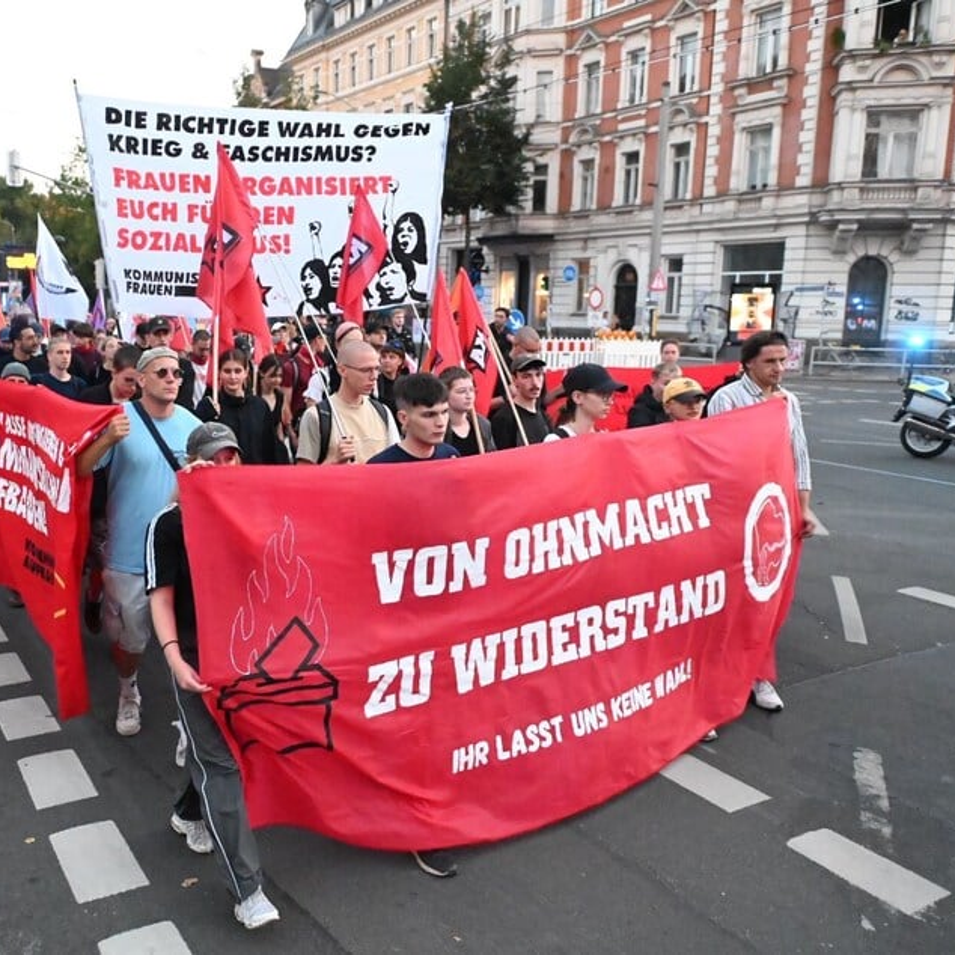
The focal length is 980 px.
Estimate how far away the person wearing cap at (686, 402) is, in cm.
530.5
